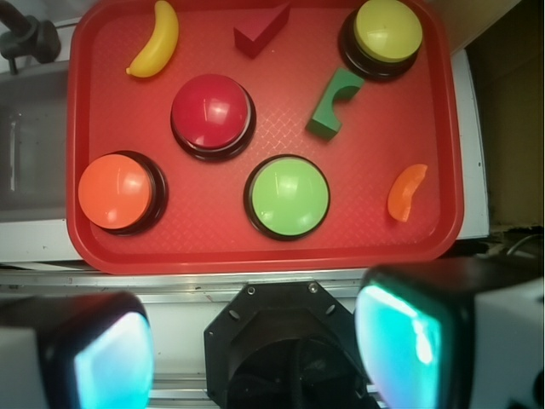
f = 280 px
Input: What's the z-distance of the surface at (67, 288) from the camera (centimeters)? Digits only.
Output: 28.3
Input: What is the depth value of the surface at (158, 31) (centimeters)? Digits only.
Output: 27.6
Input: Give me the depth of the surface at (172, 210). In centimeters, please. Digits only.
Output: 28.8
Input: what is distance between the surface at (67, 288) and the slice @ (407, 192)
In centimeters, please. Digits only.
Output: 36.3
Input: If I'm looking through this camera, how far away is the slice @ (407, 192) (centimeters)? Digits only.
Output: 27.5
